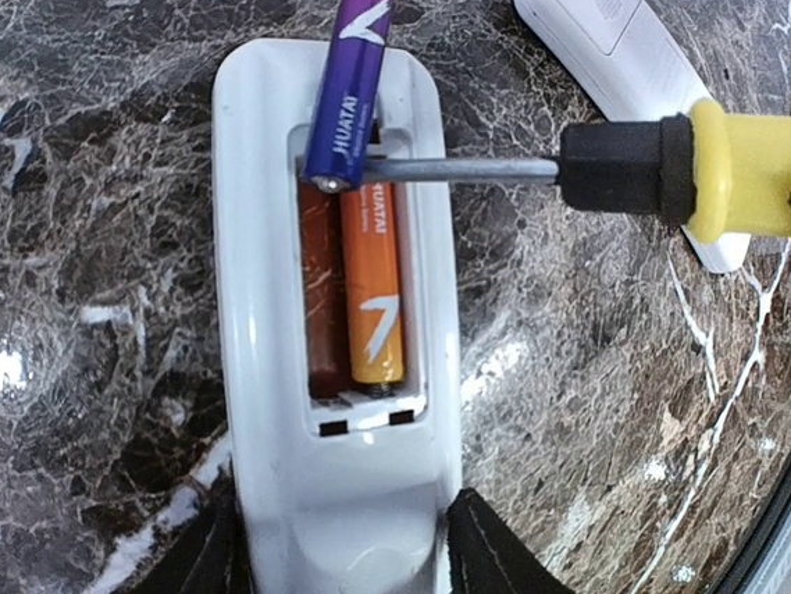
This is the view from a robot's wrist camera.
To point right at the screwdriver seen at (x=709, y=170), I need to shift 41 millimeters right and 79 millimeters up.
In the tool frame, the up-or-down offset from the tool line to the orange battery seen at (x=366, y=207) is 60 millimeters up.
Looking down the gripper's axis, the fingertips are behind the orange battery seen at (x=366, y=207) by 23 millimeters.
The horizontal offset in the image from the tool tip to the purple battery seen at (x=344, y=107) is 1 millimeter left.
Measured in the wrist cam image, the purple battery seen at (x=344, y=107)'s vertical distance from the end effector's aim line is 79 millimeters up.
